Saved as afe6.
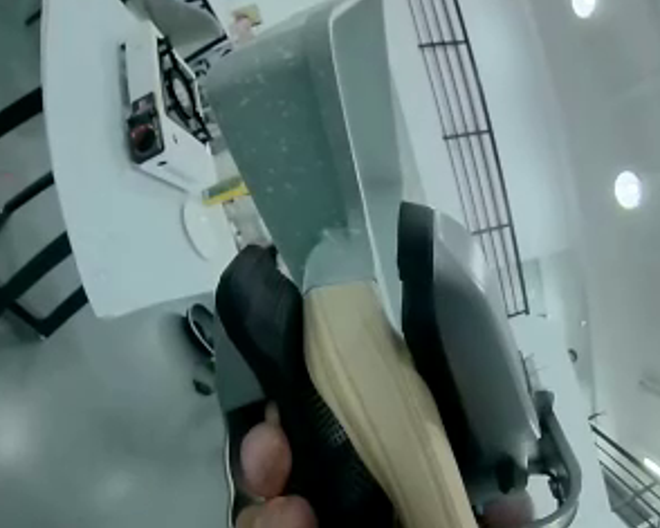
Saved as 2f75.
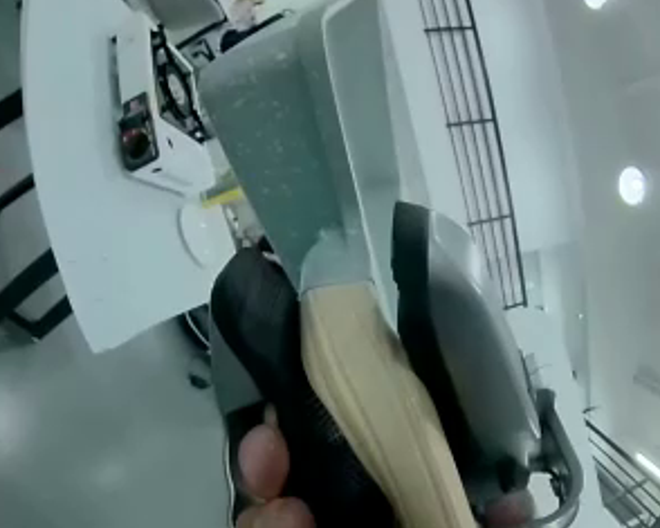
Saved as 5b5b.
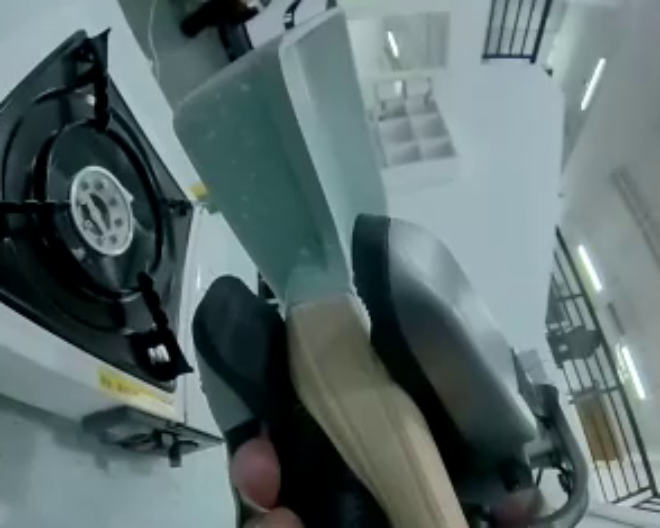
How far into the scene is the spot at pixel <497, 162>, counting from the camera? Around 3.3 meters
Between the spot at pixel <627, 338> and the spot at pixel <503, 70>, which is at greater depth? The spot at pixel <627, 338>
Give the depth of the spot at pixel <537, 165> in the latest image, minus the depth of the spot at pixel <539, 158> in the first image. -1.9 meters
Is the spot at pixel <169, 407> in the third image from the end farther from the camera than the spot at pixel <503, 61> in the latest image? Nope
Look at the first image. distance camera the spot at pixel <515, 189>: Around 5.2 meters
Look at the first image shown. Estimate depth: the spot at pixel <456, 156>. Around 5.2 meters
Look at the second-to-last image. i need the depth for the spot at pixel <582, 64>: Around 4.6 meters
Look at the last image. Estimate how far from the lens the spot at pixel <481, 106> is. Around 3.7 meters
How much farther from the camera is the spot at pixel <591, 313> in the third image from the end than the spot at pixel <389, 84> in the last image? 1.2 meters
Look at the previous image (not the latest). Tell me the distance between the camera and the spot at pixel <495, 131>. Around 5.0 meters
